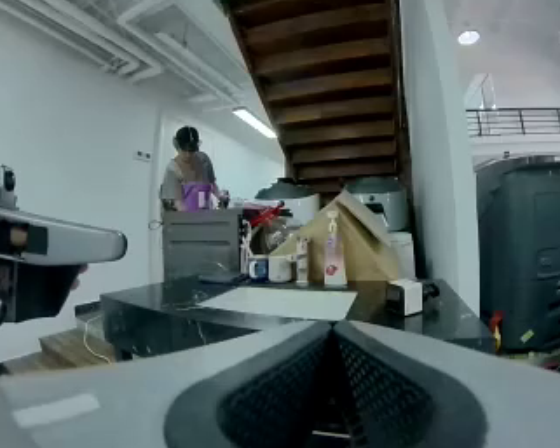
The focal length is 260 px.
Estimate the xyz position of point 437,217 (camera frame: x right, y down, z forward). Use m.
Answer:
(0.920, -0.028, 1.373)

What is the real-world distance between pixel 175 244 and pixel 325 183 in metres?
1.988

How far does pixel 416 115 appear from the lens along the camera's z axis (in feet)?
6.095

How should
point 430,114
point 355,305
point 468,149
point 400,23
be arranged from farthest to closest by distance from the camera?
1. point 400,23
2. point 430,114
3. point 468,149
4. point 355,305

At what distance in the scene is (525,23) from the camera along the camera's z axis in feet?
8.473

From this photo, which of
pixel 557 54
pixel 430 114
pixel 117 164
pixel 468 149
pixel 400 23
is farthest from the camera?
pixel 557 54

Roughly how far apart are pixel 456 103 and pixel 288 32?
143.7cm

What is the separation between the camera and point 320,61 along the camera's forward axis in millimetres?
1859

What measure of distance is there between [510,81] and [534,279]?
18.278 feet

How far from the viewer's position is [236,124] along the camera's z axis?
13.222 ft

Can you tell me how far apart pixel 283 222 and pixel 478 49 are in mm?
5883

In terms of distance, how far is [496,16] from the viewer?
2.794 m

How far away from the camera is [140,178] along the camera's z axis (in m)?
2.731

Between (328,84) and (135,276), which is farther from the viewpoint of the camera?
(135,276)

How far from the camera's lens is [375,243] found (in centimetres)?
93.3

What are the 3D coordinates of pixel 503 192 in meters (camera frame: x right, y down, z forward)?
(1.005, -0.126, 0.920)

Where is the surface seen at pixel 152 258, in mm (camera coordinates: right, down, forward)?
(-1401, 391, 2874)

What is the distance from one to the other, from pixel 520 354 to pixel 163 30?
131.03 inches

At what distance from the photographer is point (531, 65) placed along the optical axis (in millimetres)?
3301

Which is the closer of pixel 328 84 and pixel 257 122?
pixel 328 84

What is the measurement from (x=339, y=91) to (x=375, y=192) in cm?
98.3

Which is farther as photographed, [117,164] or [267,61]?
[117,164]

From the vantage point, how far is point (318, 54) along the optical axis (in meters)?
1.848
